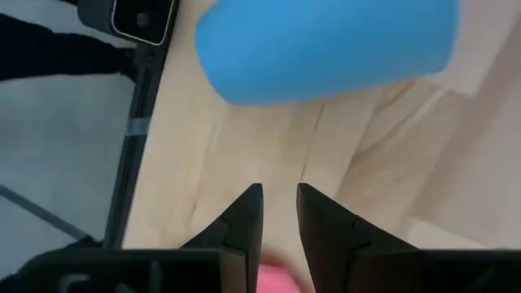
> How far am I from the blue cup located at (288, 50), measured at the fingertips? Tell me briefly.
roughly 5.9 cm
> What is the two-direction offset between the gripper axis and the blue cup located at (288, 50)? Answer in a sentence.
Go 0.2 cm to the right and 5.6 cm up.
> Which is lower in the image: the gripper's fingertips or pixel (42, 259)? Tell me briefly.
In the image, pixel (42, 259) appears lower than the gripper's fingertips.
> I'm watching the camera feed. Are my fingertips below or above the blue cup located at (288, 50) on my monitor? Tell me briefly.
The fingertips appear below the blue cup located at (288, 50) in the shot.
